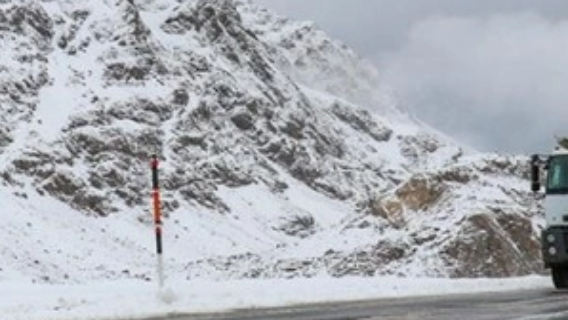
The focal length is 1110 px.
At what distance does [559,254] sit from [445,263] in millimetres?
45476

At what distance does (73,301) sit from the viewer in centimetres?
2000

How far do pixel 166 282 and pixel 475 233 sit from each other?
54159 millimetres

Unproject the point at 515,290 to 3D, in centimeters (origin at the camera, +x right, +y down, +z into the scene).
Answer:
(597, 337, 2914)

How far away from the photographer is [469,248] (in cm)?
7417

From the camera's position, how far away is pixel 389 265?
7474cm

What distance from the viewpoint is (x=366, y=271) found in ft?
241

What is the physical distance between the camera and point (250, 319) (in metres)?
17.4

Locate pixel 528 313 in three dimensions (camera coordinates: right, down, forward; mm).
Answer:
(3746, 2347, 17308)

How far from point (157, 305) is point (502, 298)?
780cm

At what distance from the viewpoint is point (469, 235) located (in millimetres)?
75334

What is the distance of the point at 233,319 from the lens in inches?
690

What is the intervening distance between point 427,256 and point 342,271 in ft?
19.3

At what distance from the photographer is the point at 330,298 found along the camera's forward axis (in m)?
24.7

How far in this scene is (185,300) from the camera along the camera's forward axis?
2182 centimetres

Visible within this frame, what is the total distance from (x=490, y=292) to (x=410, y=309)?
9402 mm

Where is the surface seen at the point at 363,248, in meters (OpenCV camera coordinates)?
(5.53, 6.22, 78.72)
